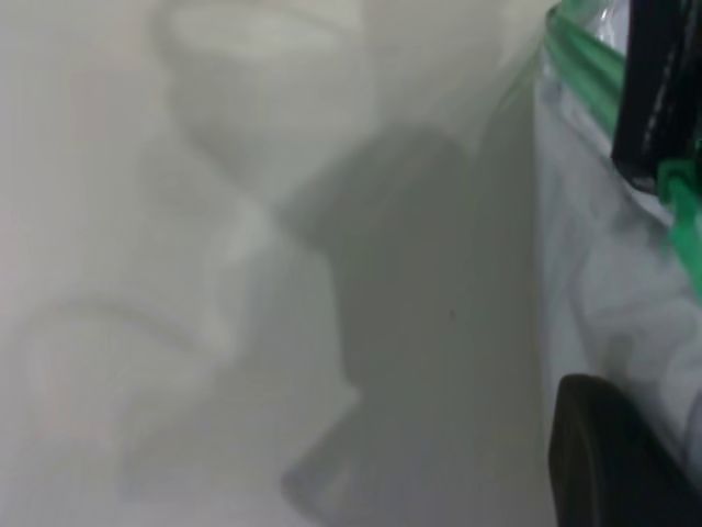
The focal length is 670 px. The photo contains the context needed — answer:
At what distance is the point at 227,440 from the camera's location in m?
0.20

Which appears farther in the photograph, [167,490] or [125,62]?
[125,62]

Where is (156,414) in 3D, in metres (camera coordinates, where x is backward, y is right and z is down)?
(-0.197, -0.059, 0.042)

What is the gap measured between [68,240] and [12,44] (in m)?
0.08

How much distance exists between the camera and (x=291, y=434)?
0.20 m

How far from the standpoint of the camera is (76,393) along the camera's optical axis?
0.19 meters

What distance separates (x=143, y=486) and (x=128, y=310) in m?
0.05

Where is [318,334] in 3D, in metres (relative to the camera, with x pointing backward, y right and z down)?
(-0.220, -0.013, 0.021)

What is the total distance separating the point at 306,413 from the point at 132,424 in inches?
1.99

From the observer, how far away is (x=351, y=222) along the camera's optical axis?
24.2 cm

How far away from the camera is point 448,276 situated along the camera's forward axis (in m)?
0.24

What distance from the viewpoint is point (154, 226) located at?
22.2 cm

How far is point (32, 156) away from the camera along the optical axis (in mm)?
220

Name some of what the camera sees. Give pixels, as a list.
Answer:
- bag (615,287)

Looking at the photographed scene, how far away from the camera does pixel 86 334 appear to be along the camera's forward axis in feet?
0.66

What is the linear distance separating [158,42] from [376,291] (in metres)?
0.12
